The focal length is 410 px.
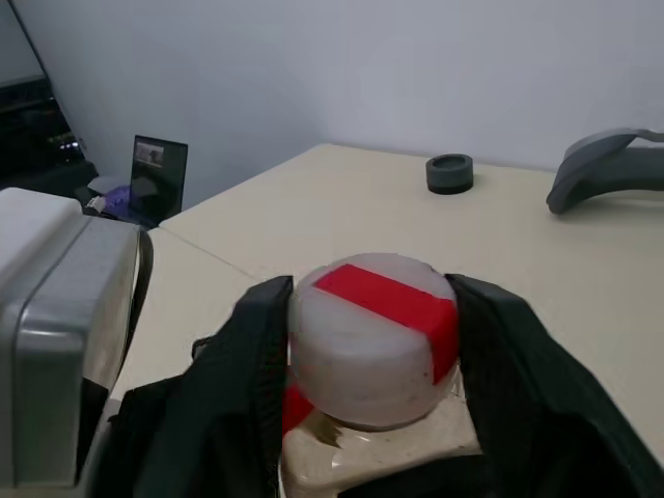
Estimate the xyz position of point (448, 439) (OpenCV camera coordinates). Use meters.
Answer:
(0.027, 0.041, 0.088)

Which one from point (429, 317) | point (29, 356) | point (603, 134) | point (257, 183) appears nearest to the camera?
point (29, 356)

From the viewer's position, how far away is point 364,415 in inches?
3.29

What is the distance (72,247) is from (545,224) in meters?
0.476

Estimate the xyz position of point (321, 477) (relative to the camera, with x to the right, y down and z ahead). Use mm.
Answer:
(-1, 50, 89)

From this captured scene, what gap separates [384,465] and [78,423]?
0.061 meters

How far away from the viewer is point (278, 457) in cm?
7.5

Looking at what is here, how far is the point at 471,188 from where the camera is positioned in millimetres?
568

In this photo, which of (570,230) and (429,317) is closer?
(429,317)

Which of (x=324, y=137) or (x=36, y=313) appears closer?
(x=36, y=313)

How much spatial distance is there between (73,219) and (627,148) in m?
0.500

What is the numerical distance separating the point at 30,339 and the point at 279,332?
0.041m

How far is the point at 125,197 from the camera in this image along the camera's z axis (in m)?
1.036

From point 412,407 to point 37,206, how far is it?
0.086 metres

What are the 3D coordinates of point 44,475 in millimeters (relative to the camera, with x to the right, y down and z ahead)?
(-48, 39, 69)

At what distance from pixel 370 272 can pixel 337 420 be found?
3.5cm

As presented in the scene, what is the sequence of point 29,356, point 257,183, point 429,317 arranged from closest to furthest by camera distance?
point 29,356
point 429,317
point 257,183

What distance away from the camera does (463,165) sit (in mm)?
556

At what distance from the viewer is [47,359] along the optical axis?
62mm

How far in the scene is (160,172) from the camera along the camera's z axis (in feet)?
3.066

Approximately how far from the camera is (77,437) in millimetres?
69

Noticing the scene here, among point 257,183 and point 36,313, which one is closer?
point 36,313

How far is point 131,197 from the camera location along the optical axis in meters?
1.012
